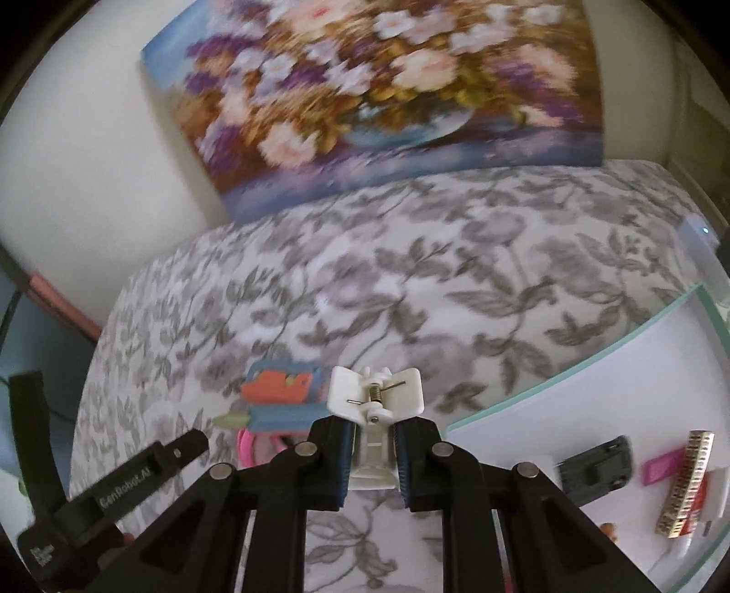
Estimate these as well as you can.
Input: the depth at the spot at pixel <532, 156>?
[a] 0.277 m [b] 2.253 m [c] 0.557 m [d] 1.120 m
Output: [a]
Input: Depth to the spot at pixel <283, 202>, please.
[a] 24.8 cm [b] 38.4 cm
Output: [b]
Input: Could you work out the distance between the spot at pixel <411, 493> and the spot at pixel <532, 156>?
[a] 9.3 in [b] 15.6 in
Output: [b]
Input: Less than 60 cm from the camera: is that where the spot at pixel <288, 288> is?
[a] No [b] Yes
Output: [b]
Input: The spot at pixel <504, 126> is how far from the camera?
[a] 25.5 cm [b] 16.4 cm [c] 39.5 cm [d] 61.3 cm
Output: [a]
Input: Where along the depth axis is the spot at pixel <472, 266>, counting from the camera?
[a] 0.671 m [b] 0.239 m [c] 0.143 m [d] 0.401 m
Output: [b]
